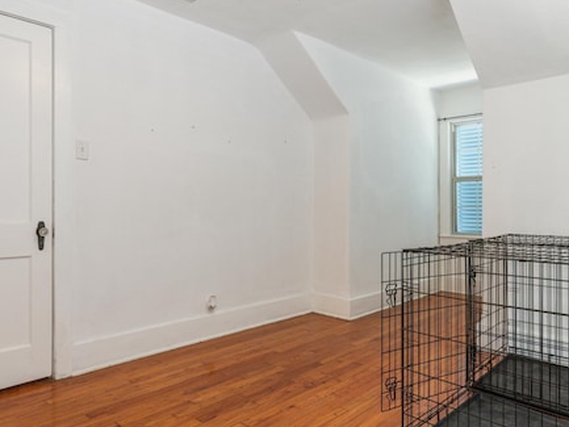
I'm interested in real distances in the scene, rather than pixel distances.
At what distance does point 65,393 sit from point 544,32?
3.72m

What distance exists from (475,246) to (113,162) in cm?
238

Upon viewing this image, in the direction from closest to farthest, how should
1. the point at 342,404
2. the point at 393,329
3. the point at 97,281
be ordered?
1. the point at 342,404
2. the point at 97,281
3. the point at 393,329

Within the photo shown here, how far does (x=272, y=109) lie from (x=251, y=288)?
1684 millimetres

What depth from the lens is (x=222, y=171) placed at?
366 cm

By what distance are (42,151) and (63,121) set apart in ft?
0.78

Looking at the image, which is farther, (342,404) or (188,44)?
(188,44)

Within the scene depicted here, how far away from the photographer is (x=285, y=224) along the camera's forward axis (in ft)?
13.9

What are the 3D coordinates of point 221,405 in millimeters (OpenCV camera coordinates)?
(-350, 1056, 2315)

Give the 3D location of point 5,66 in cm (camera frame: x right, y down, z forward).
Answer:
(-163, -86, 246)

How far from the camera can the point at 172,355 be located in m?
3.08

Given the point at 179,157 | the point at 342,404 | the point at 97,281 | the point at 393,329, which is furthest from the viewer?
the point at 393,329

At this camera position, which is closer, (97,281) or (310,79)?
(97,281)

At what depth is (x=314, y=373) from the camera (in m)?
2.81

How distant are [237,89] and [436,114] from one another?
10.2ft

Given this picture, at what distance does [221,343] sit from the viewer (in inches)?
133

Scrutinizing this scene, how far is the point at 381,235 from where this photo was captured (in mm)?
4735

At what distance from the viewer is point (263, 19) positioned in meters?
3.47

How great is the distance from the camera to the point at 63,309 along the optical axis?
8.66 feet

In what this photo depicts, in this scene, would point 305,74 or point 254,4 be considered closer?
point 254,4

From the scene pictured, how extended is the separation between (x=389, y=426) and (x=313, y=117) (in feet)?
10.2

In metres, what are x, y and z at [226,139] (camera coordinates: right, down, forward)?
(-0.50, -0.62, 3.70)

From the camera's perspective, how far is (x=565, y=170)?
3.20 meters
